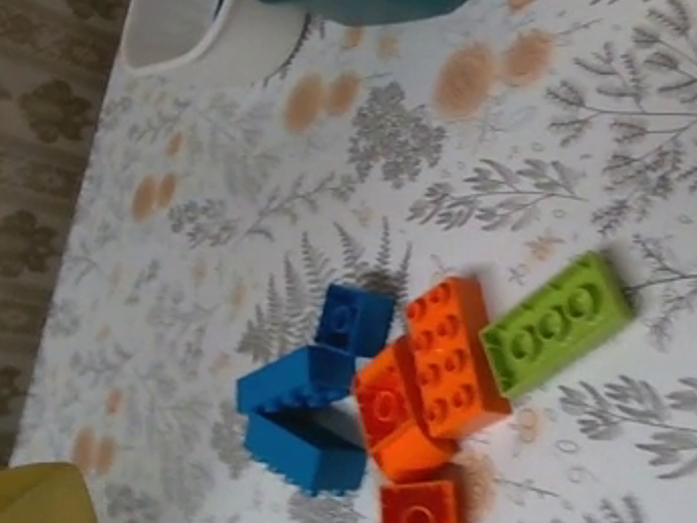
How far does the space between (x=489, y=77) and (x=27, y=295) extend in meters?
0.612

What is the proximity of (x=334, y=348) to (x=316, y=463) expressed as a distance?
5.7 cm

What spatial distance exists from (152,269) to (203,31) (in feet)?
0.628

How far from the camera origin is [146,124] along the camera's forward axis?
0.714m

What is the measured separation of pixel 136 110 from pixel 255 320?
0.319 metres

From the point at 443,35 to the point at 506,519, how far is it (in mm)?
250

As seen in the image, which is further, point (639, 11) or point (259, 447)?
point (259, 447)

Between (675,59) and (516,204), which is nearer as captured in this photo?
(675,59)

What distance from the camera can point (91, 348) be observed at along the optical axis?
686 millimetres

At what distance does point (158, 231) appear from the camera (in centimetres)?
64.1

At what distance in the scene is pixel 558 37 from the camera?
35.7 cm

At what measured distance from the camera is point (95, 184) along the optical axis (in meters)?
0.768

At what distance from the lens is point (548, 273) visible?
334mm

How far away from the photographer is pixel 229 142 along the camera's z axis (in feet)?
1.923

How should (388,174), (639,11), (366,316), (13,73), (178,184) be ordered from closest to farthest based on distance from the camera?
(639,11)
(366,316)
(388,174)
(178,184)
(13,73)

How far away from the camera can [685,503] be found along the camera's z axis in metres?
0.267

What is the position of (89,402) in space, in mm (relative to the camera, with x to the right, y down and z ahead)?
(-199, 109, 664)

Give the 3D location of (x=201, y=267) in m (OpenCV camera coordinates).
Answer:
(-0.101, 0.003, 0.575)

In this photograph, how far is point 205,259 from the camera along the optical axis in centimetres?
57.5

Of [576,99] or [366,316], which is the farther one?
[366,316]

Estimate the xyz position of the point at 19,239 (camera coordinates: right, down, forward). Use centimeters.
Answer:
(-32.4, -2.5, 84.0)

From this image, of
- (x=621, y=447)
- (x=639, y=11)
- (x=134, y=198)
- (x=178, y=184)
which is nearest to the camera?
(x=621, y=447)

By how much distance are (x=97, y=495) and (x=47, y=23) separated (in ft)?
1.641
